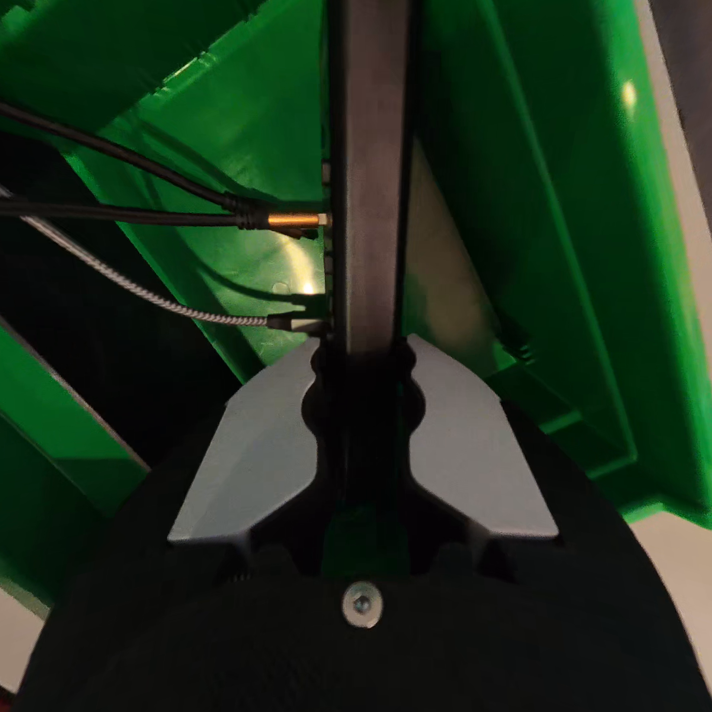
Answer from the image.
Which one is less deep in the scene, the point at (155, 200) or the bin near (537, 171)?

the bin near (537, 171)

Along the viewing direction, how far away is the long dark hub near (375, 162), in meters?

approximately 0.102 meters

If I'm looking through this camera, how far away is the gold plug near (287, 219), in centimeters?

approximately 12.7 centimeters

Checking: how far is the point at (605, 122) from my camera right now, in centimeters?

approximately 6.3 centimeters

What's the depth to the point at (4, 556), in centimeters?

approximately 17.5 centimeters

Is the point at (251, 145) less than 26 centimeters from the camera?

yes

